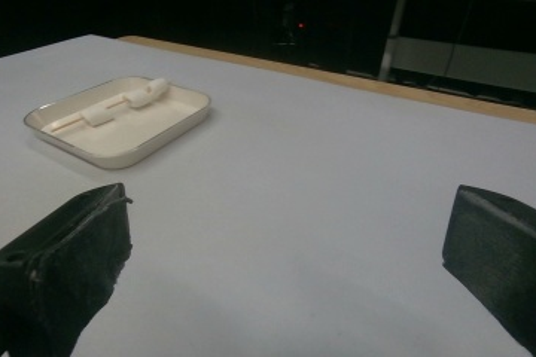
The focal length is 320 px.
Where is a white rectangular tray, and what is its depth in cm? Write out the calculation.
Pixel: (163, 142)
Endpoints: (58, 147), (198, 92)
Apparent size = sqrt((198 - 58)**2 + (147 - 92)**2) = 150 px
Real size ~ 15.6 cm
Distance from the camera = focal length * real size / apparent size = 320 * 15.6 / 150 = 33.3 cm
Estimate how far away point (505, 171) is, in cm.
27.8
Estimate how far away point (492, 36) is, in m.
1.340
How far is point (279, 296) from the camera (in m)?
0.187
